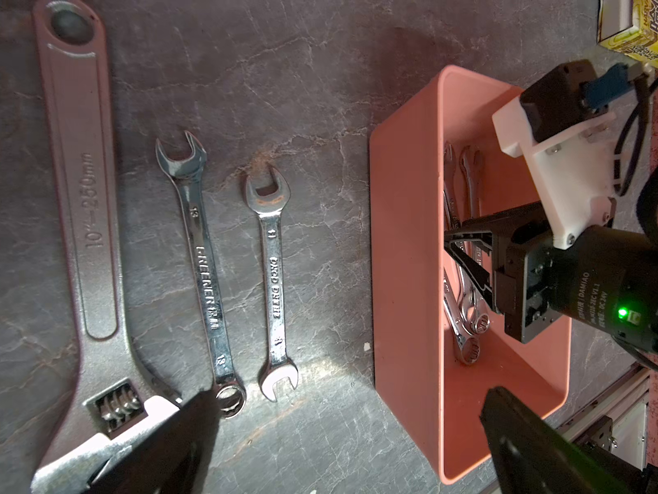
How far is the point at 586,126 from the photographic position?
14.4 cm

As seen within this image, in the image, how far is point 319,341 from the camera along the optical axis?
0.714ft

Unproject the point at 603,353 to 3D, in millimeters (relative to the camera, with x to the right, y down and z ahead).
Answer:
(483, 176, 447)

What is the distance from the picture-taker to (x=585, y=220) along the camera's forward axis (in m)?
0.158

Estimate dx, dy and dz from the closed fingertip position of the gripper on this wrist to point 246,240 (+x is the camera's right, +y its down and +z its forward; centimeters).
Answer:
(-6.2, -5.4, 9.5)

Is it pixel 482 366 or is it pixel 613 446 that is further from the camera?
pixel 613 446

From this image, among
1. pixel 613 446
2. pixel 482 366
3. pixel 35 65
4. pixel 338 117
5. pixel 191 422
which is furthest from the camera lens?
pixel 613 446

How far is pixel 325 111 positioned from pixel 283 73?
0.036 m

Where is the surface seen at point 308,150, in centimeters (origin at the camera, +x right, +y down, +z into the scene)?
(-1.4, -6.6, 20.3)

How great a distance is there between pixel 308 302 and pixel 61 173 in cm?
15.1

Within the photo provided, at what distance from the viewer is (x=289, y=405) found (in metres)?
0.211

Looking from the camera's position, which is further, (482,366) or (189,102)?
(482,366)

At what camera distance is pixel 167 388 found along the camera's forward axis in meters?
0.176

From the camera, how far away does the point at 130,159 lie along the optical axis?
0.163 metres

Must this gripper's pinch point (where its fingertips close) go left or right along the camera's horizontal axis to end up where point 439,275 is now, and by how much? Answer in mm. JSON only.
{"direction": "right", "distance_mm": 54}

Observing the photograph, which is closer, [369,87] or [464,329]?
[369,87]

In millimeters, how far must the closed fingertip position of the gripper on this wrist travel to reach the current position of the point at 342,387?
146

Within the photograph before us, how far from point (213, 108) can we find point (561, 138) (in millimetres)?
205

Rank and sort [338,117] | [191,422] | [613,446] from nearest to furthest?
[191,422] < [338,117] < [613,446]

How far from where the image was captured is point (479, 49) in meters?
0.269

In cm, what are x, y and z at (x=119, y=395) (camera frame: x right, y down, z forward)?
(-11.1, 7.5, 15.9)

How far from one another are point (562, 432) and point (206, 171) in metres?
0.590

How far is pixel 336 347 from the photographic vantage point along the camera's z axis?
0.224m

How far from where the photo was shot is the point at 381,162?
0.205 meters

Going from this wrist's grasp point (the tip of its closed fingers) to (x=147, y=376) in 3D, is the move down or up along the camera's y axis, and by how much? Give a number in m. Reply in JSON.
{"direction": "down", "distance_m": 0.019}

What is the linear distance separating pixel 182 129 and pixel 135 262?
0.076 meters

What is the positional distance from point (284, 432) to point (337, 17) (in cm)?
29.3
